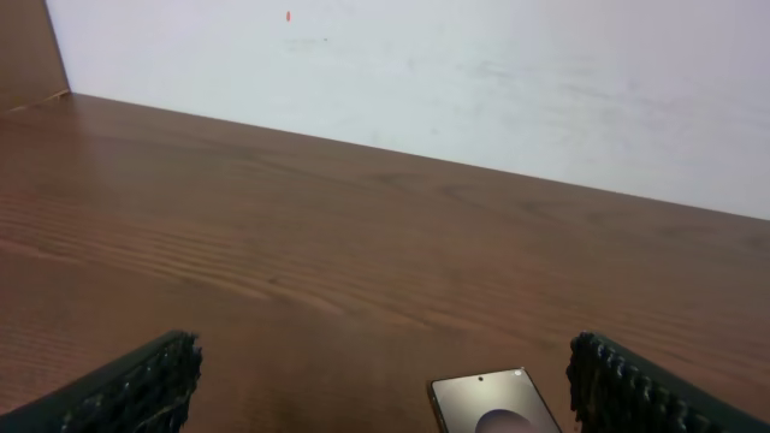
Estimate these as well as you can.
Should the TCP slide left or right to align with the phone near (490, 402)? Right for the phone near (490, 402).
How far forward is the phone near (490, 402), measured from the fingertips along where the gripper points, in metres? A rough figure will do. That'd be 0.11 metres.
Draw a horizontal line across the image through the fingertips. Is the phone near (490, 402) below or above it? The phone near (490, 402) appears below the fingertips in the image.
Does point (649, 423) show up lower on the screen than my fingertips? Yes.
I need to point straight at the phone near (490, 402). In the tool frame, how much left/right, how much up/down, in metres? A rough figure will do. Go 0.07 metres to the right and 0.15 metres down.
